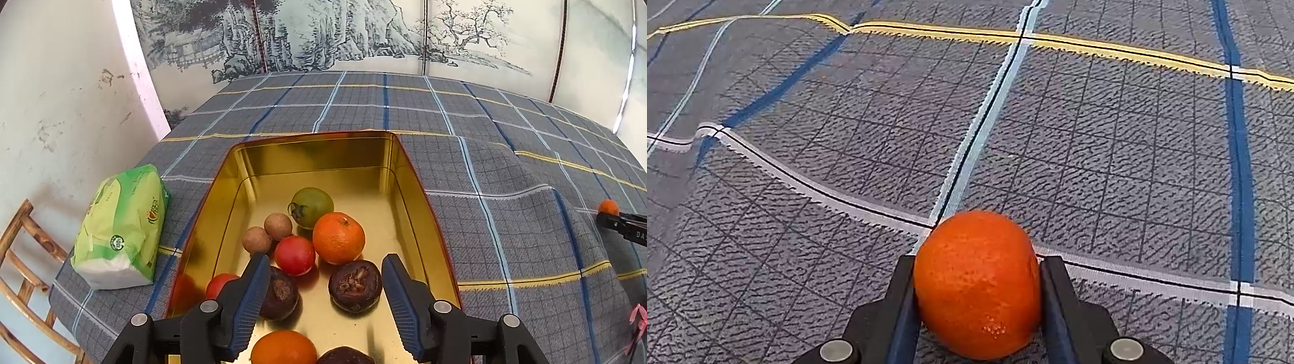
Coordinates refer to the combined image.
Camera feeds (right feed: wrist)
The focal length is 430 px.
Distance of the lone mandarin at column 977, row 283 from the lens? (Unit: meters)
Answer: 0.097 m from the camera.
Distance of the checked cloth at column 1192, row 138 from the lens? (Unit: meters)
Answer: 0.155 m from the camera.
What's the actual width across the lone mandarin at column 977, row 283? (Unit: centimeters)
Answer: Something like 3.1 cm.
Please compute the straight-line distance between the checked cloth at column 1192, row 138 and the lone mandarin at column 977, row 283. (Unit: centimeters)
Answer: Straight line: 10.9 cm.
